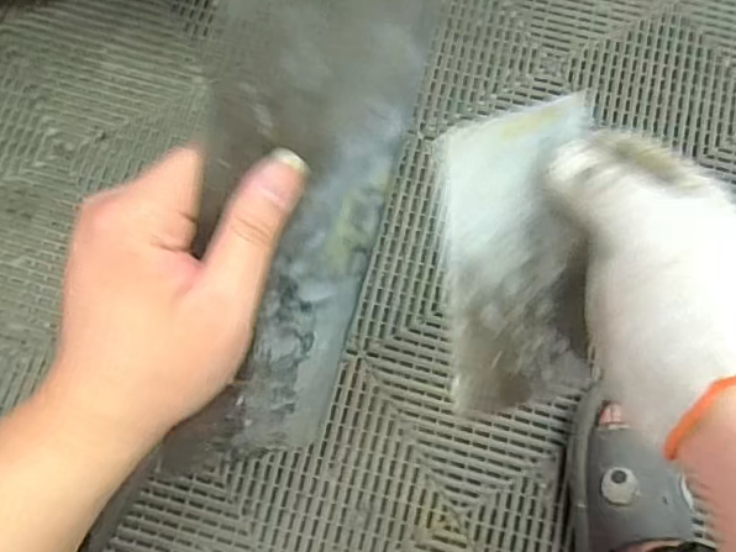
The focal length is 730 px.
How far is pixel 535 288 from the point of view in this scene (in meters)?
0.33

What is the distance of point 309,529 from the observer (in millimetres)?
776

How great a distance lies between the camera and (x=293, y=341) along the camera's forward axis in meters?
0.35

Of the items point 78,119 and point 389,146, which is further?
point 78,119

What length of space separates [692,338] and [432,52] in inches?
26.60

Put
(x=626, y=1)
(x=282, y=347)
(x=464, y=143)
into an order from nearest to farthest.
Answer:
(x=464, y=143)
(x=282, y=347)
(x=626, y=1)

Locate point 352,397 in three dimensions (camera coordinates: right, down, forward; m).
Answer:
(-0.017, 0.132, 0.803)

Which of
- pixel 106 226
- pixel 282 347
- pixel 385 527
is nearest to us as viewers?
pixel 106 226

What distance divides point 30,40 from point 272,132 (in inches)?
27.62

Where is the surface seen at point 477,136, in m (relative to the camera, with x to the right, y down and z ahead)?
(0.046, -0.059, 0.303)

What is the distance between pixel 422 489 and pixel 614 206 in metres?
0.57

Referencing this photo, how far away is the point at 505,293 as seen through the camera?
0.32m

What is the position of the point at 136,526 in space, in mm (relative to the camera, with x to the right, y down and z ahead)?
(-241, 260, 769)

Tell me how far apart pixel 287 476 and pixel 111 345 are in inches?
21.48

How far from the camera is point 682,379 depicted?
0.26m

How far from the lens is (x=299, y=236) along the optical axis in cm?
31.3

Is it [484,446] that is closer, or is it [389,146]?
[389,146]

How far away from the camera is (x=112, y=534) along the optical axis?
30.15 inches

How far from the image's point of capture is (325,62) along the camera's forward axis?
265 millimetres

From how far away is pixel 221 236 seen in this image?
11.00 inches

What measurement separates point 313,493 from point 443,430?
0.506 ft

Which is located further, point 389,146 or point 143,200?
point 389,146

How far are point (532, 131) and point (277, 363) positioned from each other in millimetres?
162
